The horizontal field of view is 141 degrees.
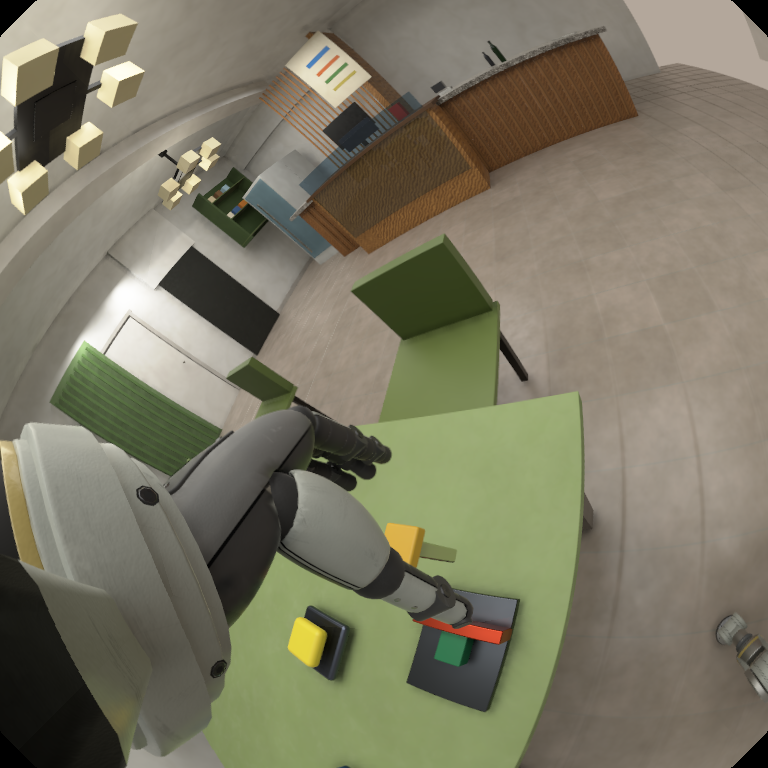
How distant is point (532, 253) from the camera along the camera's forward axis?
176.2 cm

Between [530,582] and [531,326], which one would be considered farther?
[531,326]

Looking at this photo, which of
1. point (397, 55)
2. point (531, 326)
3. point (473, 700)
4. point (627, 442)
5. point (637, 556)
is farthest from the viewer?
point (397, 55)

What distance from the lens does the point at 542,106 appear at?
199.5 centimetres

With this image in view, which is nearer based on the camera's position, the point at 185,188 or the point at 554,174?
the point at 554,174

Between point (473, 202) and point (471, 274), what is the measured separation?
2337 mm

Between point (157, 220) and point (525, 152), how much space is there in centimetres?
553.3

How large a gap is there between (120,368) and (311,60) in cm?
507.3

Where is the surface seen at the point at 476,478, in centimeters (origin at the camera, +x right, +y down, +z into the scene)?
(15.3, 15.6, 48.5)

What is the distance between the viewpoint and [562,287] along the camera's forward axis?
1.463 meters

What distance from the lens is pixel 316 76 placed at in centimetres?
280.0

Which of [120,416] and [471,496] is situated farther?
[120,416]

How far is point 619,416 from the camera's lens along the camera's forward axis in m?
0.959

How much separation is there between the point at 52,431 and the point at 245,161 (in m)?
7.457

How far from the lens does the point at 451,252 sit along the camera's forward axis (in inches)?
36.64

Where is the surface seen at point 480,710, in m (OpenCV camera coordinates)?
(0.129, 0.437, 0.237)

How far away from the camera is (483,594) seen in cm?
35.4

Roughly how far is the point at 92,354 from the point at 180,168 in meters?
2.684

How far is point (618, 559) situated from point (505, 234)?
7.217ft

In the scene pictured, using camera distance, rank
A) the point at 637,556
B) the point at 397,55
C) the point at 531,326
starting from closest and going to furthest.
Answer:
the point at 637,556, the point at 531,326, the point at 397,55

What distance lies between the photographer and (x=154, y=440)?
344.6 centimetres

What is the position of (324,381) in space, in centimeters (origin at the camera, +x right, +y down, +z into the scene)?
(-52.6, -2.2, 272.5)

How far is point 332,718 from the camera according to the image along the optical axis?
1.117ft
